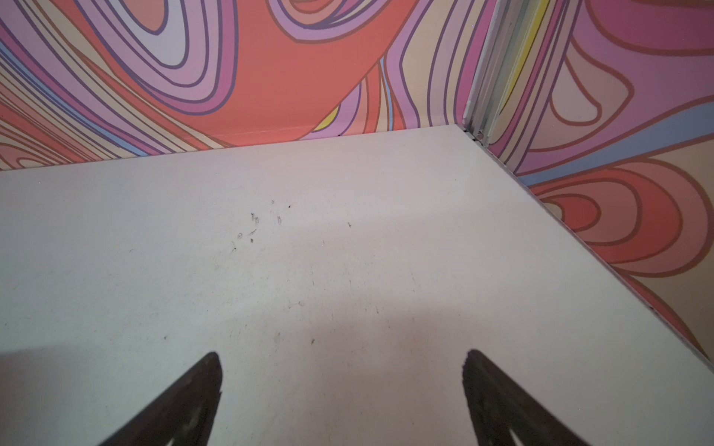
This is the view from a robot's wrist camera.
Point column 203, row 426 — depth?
3.1 inches or so.
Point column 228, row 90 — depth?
14.6 inches or so.
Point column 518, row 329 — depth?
7.3 inches or so.
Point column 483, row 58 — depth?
15.6 inches or so.
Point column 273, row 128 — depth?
16.2 inches or so.
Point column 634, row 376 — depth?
6.5 inches or so.
